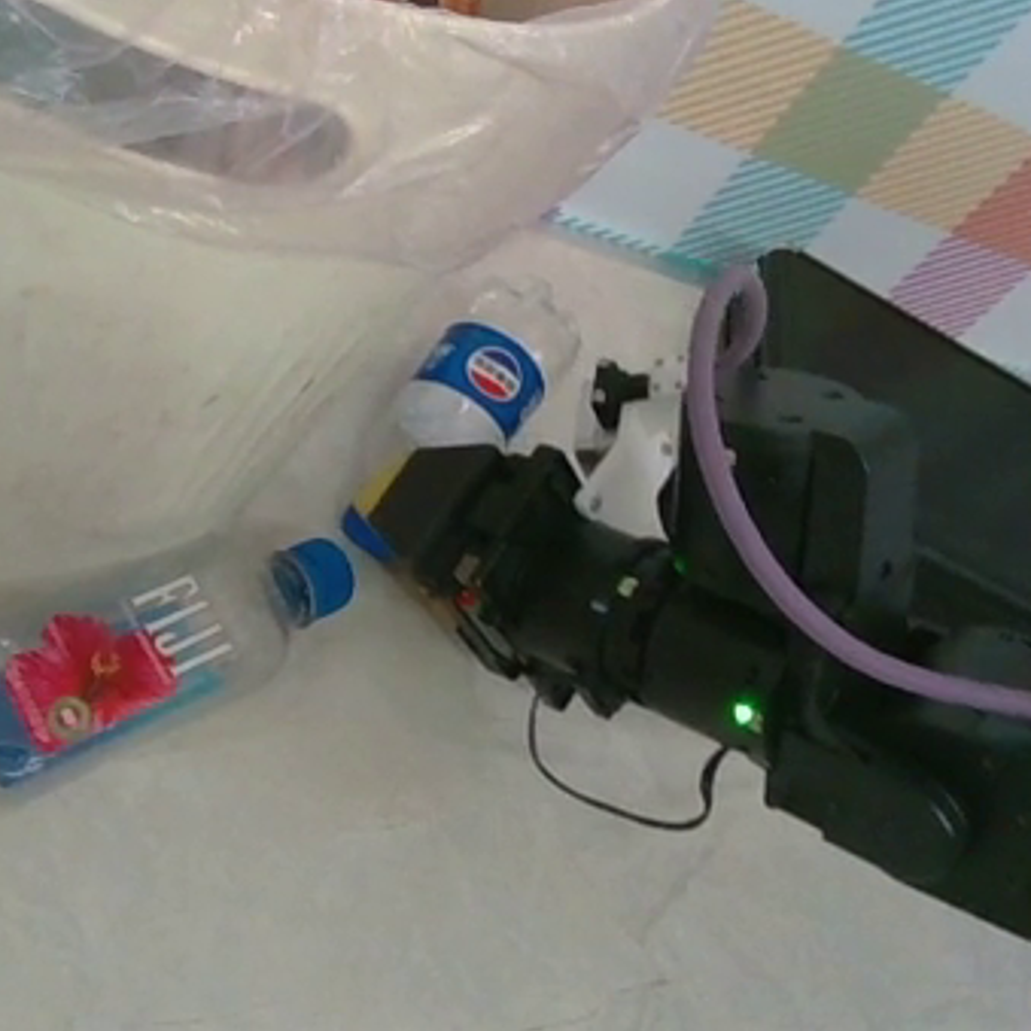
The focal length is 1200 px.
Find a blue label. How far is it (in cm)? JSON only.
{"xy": [479, 360], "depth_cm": 54.6}
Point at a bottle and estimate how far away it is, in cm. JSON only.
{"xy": [135, 655], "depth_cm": 39.1}
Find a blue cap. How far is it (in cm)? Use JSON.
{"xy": [317, 573], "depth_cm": 45.8}
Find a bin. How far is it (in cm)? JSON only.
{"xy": [19, 345], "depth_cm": 30.3}
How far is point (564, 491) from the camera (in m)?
0.444
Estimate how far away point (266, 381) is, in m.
0.339
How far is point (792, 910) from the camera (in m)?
0.521
